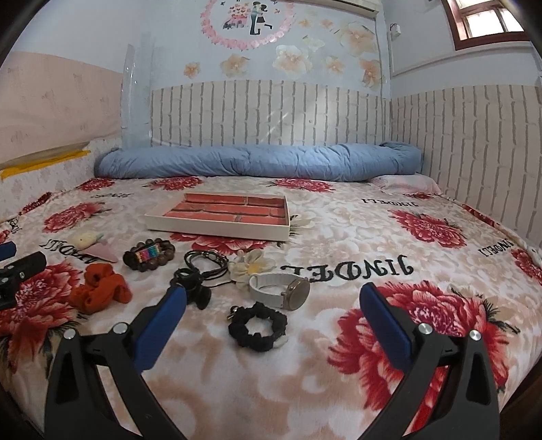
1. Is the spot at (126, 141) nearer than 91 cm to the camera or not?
no
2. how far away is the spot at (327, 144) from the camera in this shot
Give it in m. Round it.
I'd say 1.42 m.
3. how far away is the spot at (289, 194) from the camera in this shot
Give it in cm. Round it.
Close to 75 cm.
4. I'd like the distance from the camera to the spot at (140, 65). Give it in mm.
Maybe 1080 mm.
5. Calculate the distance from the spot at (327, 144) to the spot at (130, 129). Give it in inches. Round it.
My estimate is 60 in.
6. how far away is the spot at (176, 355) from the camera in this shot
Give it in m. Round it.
Maybe 0.15 m.
